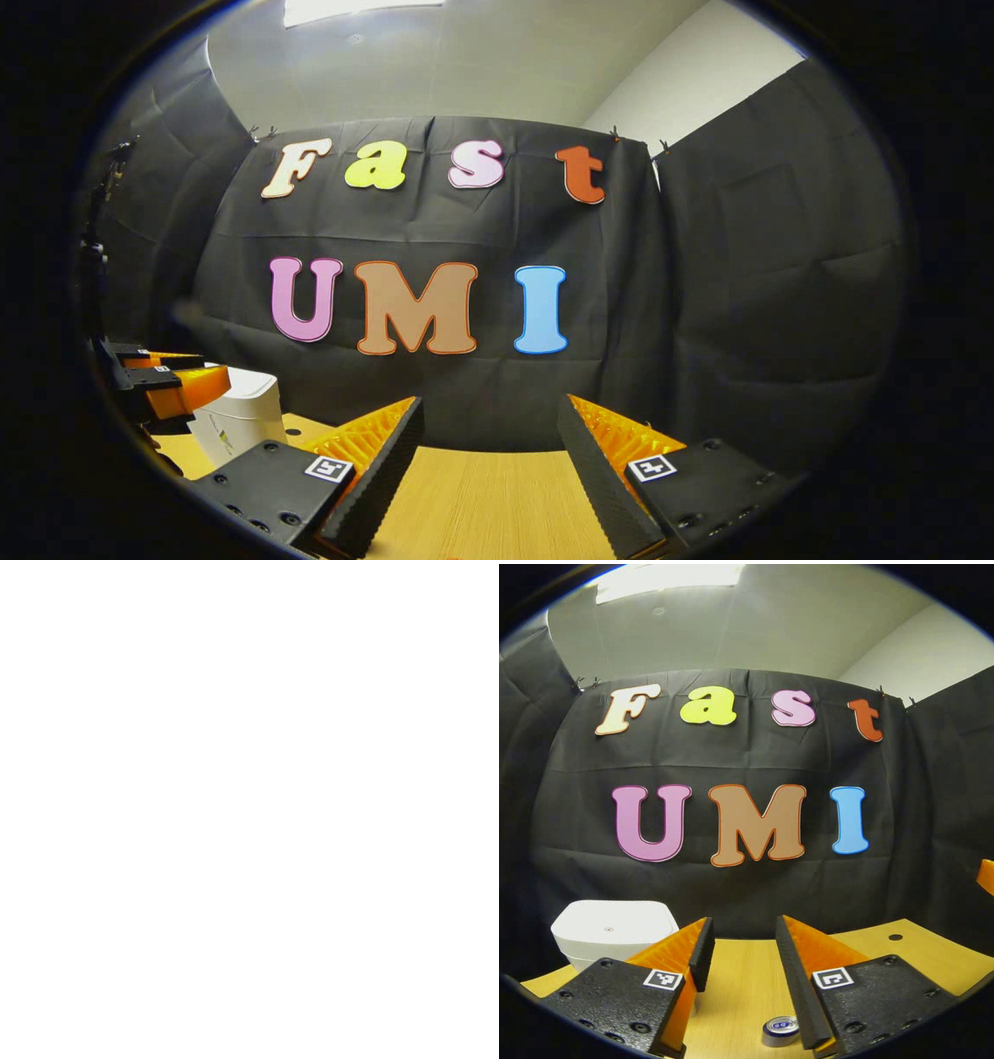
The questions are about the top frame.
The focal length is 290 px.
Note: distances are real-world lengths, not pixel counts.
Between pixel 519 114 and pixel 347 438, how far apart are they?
99.64 inches

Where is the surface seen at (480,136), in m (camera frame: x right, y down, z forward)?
(-0.058, -0.648, 1.016)

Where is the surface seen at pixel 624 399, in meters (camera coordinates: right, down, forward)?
(0.415, 0.425, 0.782)

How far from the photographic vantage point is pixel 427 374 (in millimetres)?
760

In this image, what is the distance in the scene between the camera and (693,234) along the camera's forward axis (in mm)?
892

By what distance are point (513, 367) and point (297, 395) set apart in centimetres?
73.2

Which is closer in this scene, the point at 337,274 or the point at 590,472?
the point at 590,472

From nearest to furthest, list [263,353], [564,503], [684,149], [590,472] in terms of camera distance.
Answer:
1. [590,472]
2. [564,503]
3. [263,353]
4. [684,149]

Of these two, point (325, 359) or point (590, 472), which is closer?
point (590, 472)

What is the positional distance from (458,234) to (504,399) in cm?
57.4

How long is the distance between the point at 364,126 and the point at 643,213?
118.4 centimetres

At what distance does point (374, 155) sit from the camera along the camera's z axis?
3.007ft

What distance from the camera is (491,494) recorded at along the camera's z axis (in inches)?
18.62

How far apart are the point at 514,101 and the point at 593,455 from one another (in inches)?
95.85

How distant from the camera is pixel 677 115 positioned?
1.07 meters

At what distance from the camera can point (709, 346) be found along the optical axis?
72.2 centimetres

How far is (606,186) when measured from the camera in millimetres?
1027

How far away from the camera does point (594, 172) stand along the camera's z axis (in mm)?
1051

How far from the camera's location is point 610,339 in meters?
0.83

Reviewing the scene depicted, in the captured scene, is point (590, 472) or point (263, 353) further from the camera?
point (263, 353)

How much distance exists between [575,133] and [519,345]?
105.0 centimetres

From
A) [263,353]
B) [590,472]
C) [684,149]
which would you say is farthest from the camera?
[684,149]

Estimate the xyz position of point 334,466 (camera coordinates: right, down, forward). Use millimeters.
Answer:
(-53, 68, 63)
